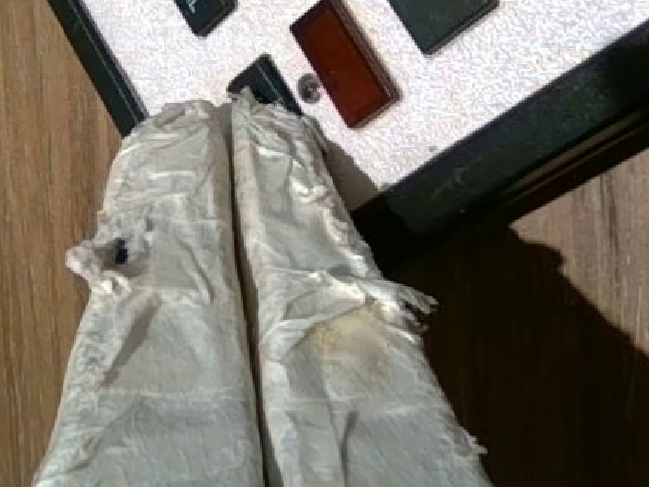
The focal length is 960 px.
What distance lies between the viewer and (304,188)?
0.105m

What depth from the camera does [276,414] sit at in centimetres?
8.4

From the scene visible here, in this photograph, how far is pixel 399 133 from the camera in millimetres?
117

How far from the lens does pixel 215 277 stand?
0.306ft

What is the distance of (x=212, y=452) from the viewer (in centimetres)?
7.9

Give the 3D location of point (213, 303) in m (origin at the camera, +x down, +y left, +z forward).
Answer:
(0.006, 0.011, 0.091)

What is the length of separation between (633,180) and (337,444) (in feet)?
0.262

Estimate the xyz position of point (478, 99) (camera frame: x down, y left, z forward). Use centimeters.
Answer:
(-1.6, -1.7, 11.2)

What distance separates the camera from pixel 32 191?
0.186 meters

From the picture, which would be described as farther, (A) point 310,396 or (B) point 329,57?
(B) point 329,57

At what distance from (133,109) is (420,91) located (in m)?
0.045

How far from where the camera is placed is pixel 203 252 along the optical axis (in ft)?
0.313

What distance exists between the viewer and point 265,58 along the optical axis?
12.4 cm

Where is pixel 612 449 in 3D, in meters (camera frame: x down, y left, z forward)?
(0.030, -0.041, 0.154)

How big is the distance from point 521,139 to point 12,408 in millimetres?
131

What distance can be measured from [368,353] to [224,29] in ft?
0.186

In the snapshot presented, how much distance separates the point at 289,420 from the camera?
0.083 m

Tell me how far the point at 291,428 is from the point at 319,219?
0.027 metres

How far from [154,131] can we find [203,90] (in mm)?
23
